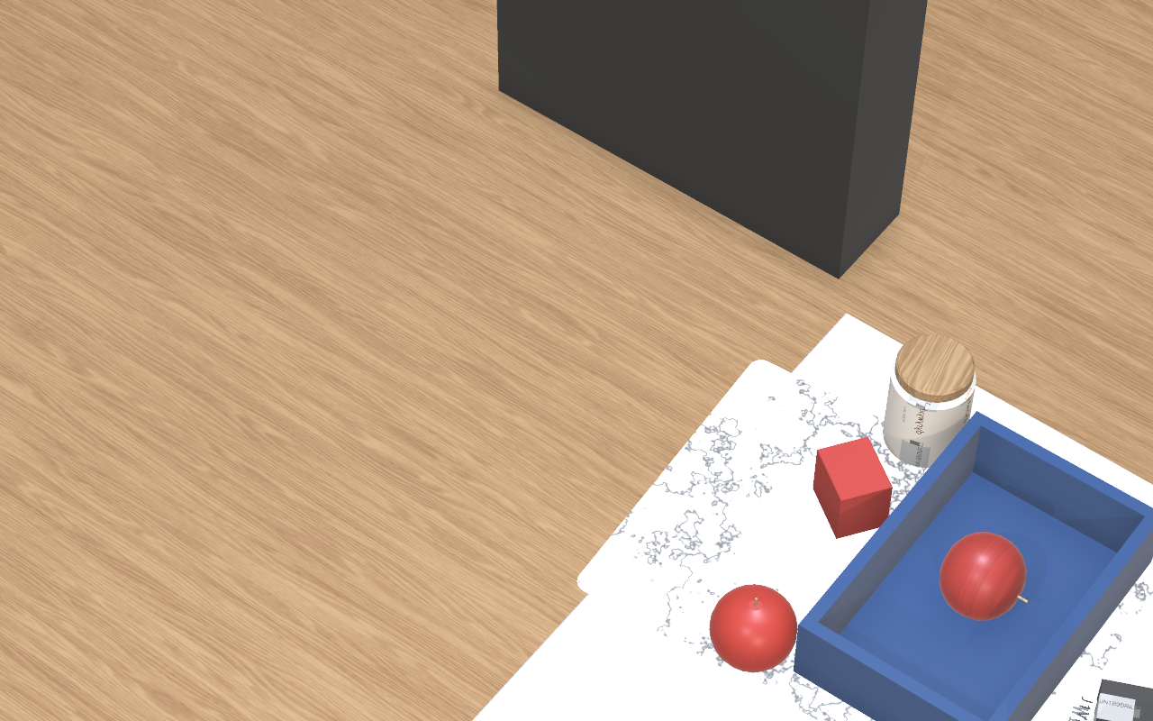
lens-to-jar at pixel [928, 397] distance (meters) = 2.78
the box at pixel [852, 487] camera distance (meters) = 2.77
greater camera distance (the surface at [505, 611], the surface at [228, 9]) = surface at [228, 9]
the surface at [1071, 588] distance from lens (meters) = 2.77
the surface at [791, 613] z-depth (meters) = 2.69
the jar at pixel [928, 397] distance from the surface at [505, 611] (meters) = 1.13
